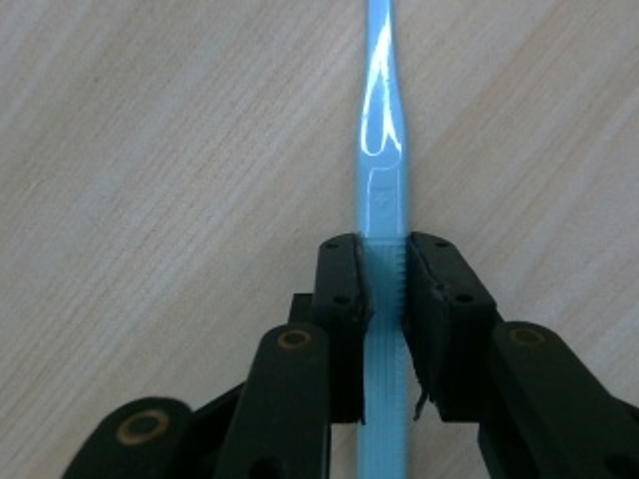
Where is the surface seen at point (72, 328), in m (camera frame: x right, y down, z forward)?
(-0.065, 0.023, 0.118)

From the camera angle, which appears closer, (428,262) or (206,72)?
(428,262)

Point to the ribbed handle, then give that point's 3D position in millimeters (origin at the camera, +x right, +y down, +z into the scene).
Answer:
(384, 150), at (15, -20, 98)

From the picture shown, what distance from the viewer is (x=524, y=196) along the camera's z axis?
0.105 m

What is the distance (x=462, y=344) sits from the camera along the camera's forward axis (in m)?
0.071

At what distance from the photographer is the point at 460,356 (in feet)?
0.235

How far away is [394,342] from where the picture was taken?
0.093m

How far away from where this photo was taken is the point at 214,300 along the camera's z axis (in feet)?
0.374

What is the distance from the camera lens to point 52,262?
117 millimetres

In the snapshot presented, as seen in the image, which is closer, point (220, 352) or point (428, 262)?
point (428, 262)

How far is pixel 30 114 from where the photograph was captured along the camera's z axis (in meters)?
0.113

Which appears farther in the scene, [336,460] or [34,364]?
[34,364]

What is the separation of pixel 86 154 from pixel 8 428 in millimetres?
77

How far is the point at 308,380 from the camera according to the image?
0.061m

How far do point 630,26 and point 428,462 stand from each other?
0.378 feet

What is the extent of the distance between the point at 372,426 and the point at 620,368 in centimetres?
6.8

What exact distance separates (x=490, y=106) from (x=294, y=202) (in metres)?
0.054

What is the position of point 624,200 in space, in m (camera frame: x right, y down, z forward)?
(0.076, -0.010, 0.103)
